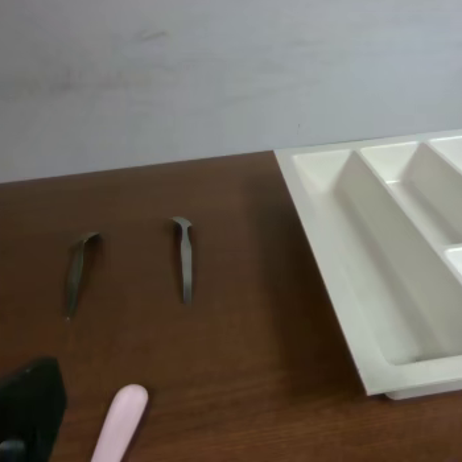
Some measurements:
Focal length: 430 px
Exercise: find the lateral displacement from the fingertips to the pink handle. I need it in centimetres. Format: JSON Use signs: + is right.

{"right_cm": -9}

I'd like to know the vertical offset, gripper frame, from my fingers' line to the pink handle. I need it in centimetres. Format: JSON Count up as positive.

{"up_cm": -15}

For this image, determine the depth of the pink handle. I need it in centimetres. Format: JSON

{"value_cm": 27}

